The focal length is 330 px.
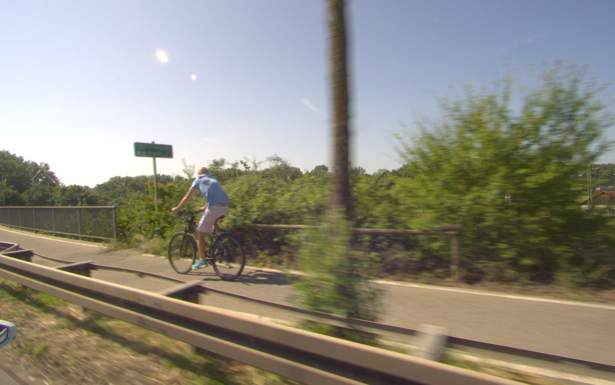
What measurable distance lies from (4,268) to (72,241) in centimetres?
622

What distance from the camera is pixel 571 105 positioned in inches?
174

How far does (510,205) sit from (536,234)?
1.59 ft

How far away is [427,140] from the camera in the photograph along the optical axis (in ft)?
18.9

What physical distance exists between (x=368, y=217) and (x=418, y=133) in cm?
164

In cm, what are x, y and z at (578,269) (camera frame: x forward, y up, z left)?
(501, -113, -414)

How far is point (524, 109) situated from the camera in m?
4.78

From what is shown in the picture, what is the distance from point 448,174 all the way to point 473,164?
46 centimetres

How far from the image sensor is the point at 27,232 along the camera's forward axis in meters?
12.8

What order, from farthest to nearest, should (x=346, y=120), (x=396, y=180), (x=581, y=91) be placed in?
(x=396, y=180), (x=581, y=91), (x=346, y=120)

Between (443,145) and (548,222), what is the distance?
68.1 inches

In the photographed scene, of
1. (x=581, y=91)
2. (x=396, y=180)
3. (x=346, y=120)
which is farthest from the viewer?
(x=396, y=180)

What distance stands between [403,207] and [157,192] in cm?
612

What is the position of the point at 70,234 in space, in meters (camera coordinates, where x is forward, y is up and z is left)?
(11.27, -1.36, 8.02)

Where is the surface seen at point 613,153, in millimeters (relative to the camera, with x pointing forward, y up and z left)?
(4688, 539, -4357)

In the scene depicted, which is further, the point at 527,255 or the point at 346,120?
the point at 527,255

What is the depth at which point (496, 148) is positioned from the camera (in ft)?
14.8

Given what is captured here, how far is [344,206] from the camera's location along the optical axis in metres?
2.35

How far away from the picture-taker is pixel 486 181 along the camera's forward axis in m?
4.92

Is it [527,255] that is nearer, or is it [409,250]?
[527,255]

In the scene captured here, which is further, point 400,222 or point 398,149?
point 398,149

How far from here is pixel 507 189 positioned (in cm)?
456

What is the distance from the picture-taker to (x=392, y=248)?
574 cm
